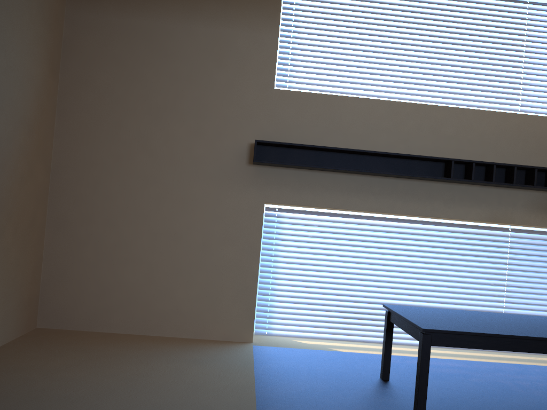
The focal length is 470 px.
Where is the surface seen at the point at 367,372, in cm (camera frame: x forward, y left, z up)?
(403, -80, -132)

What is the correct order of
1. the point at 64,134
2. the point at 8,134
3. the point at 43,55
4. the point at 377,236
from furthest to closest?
the point at 377,236
the point at 64,134
the point at 43,55
the point at 8,134

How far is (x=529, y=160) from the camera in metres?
4.87

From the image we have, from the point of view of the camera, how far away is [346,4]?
5.11 meters

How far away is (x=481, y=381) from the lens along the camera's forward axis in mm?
4036

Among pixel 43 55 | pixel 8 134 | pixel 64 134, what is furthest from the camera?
pixel 64 134

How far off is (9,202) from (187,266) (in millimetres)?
1648

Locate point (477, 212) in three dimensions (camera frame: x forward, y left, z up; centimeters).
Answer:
(483, -208, 5)

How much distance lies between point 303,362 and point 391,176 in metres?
2.01

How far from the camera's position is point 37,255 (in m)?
4.45

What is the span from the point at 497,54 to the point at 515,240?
206 centimetres

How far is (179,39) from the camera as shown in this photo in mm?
4665

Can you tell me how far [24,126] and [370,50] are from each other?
352 cm

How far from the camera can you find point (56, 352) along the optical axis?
3.87 m

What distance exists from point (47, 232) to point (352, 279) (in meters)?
3.13

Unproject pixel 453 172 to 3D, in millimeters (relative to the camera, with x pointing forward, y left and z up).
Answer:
(4616, -1752, 442)

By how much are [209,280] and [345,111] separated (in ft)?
7.13

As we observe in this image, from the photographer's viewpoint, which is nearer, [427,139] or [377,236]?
[427,139]

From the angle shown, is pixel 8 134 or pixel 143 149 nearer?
pixel 8 134

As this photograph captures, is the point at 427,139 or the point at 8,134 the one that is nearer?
the point at 8,134

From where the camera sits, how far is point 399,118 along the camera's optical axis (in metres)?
4.79

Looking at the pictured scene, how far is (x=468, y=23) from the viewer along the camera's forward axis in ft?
17.0

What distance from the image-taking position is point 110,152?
4.62 meters
